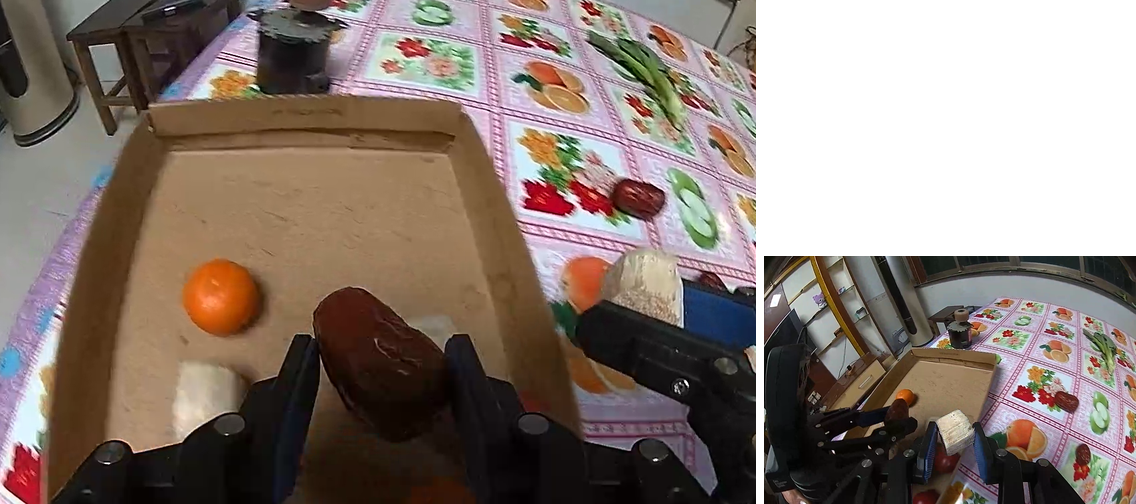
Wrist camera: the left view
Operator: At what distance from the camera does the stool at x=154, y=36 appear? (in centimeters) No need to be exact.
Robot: 101 cm, roughly.
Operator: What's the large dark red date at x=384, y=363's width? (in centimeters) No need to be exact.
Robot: It's about 3 cm across.
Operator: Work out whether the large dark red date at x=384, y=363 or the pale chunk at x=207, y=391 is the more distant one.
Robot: It would be the pale chunk.
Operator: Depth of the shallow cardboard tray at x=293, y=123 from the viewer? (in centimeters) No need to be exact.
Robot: Estimated at 24 cm.
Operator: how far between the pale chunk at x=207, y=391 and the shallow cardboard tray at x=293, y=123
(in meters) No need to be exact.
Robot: Approximately 0.17 m.
